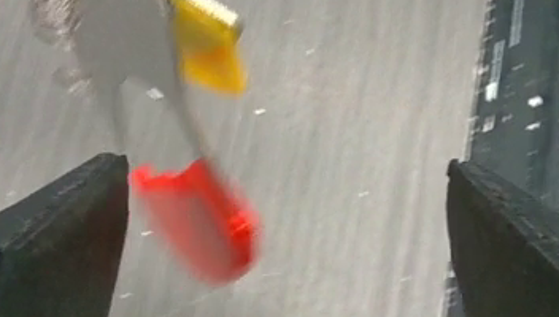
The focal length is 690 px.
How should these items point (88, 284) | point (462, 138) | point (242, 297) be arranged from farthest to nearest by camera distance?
point (462, 138), point (242, 297), point (88, 284)

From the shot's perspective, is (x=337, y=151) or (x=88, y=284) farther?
(x=337, y=151)

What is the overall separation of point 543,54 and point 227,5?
20.5 cm

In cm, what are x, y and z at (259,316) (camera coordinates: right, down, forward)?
(-1.1, 8.5, 38.5)

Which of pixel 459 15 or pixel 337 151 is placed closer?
pixel 337 151

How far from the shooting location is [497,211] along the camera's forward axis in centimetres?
11.4

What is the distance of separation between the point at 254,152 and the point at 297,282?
0.254ft

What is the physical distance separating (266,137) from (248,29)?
0.228ft

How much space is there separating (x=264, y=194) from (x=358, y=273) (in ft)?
0.227

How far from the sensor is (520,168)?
0.415 m

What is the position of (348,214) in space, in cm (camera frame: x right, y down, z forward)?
(4.0, 3.2, 40.1)

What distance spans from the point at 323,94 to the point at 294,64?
26 millimetres

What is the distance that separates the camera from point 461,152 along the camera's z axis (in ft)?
1.361

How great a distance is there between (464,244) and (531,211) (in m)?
0.027

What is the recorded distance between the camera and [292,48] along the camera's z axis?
0.420 meters

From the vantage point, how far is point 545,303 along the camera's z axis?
0.309 ft

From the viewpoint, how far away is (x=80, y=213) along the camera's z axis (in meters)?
0.120

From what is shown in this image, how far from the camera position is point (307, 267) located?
0.393 meters

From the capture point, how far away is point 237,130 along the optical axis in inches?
15.96

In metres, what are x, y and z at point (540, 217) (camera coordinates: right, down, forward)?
(0.041, 0.009, 0.107)

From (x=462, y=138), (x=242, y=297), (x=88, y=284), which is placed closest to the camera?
(x=88, y=284)

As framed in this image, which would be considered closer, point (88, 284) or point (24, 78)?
point (88, 284)

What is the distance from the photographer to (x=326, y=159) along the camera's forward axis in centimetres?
40.7
